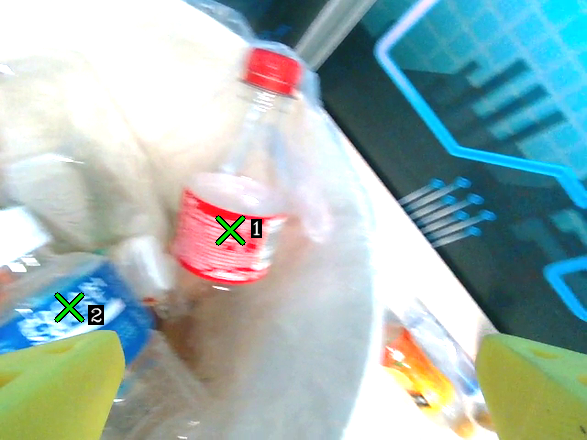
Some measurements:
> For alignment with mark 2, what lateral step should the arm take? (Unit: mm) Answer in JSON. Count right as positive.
{"right_mm": -103}
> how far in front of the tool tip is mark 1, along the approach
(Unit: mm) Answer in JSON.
{"result_mm": 101}
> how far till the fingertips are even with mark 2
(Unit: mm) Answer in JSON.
{"result_mm": 54}
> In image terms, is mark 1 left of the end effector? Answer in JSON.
{"result": true}
